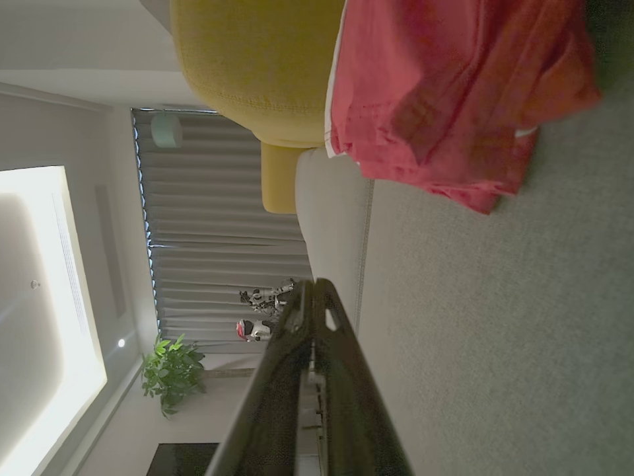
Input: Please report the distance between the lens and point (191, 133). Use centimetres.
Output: 360.6 centimetres.
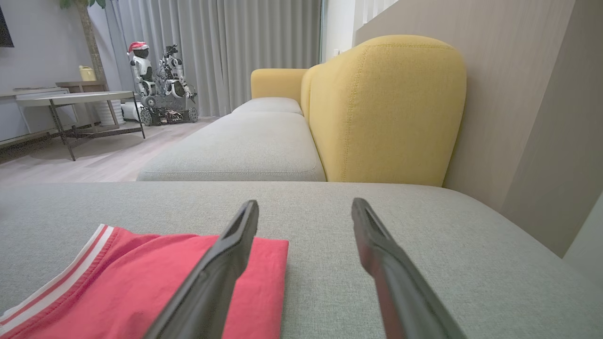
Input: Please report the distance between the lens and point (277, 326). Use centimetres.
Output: 18.8 centimetres.
